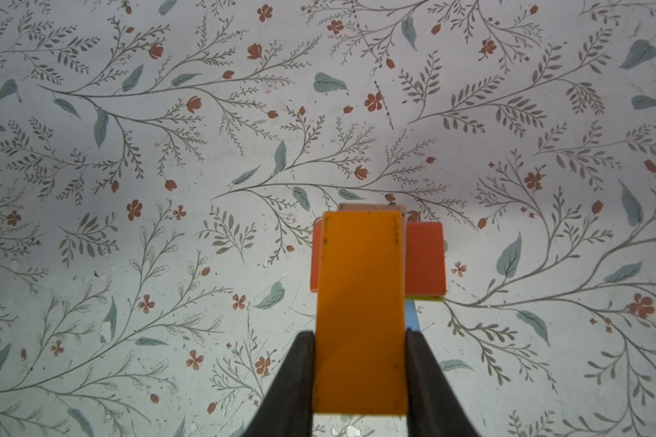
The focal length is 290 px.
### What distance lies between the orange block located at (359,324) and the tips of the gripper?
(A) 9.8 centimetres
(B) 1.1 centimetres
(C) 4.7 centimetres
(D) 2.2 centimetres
B

